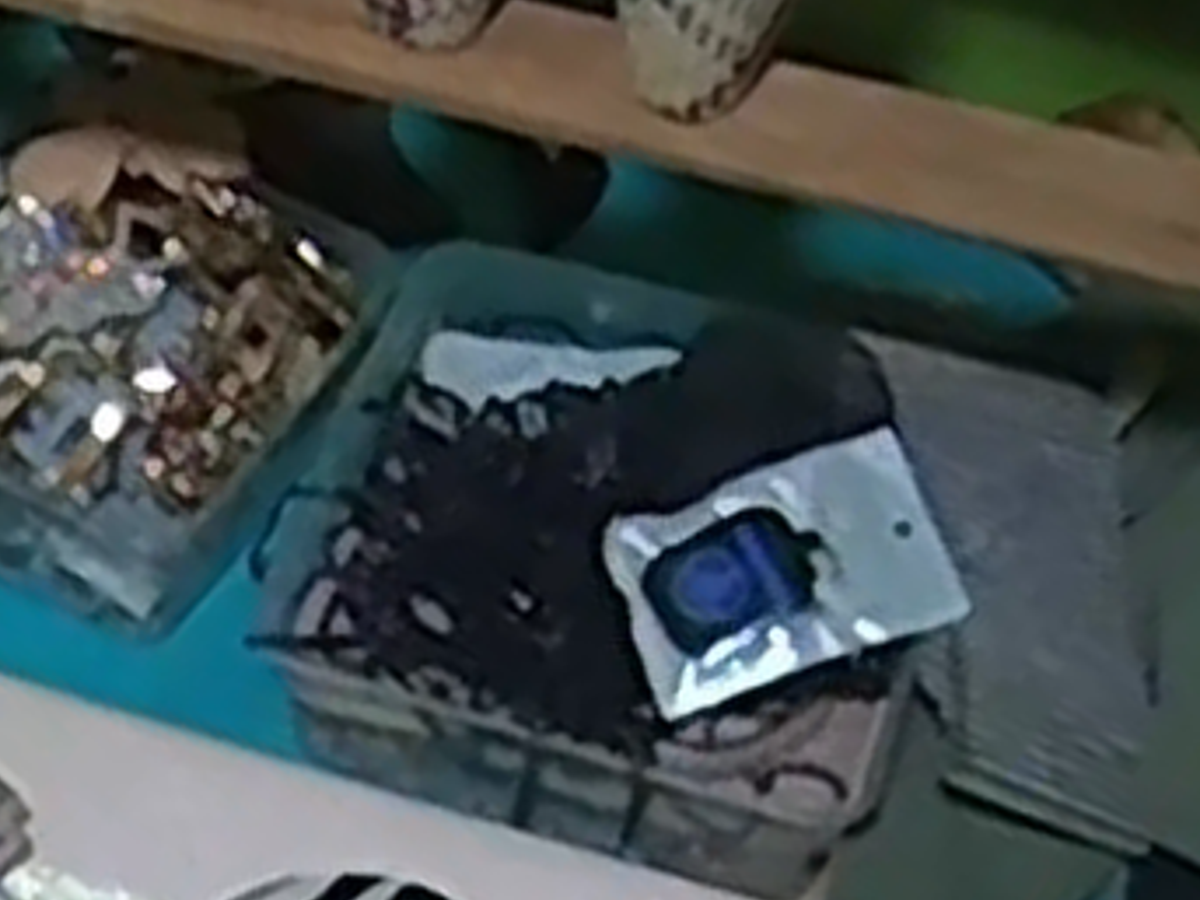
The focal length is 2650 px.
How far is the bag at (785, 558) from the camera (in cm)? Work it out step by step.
Edge pixels: (627, 630), (935, 521)
Actual size ~ 10.2 cm
Size in pixels = sqrt((935 - 627)**2 + (630 - 521)**2) = 327 px
Distance from the camera = focal length * actual size / size in pixels = 2650 * 10.2 / 327 = 82.7 cm
